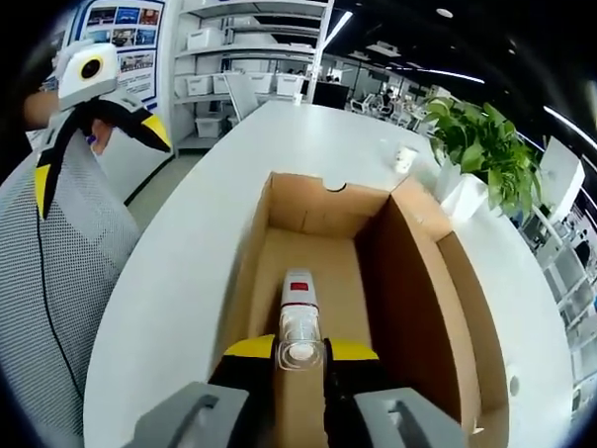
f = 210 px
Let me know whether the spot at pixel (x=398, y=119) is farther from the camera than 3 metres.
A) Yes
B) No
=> A)
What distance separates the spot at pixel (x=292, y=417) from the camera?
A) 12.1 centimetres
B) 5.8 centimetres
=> A)
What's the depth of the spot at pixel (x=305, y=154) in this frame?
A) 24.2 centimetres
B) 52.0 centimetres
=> B)
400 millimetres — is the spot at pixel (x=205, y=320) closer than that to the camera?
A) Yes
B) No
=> A)
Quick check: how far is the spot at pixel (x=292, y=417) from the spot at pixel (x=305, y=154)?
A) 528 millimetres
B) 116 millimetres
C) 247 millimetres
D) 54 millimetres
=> A)
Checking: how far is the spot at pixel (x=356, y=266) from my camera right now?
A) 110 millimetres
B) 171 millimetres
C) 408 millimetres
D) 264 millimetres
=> D)
